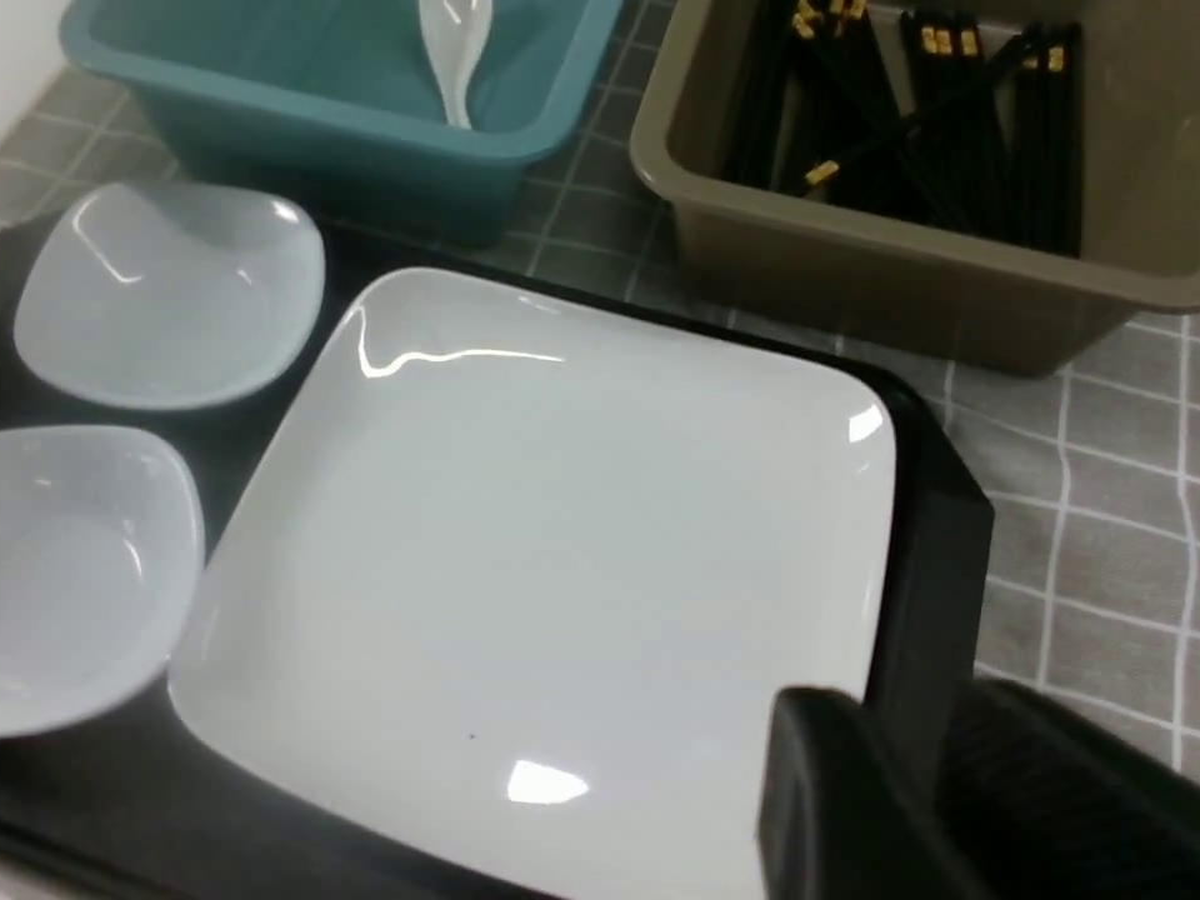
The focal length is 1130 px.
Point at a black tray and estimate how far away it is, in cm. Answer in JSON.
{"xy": [108, 801], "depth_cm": 39.6}
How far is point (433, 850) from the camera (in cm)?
37.6
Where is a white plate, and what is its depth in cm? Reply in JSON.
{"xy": [553, 548], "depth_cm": 44.4}
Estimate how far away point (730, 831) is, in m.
0.380
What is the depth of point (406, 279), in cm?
49.1
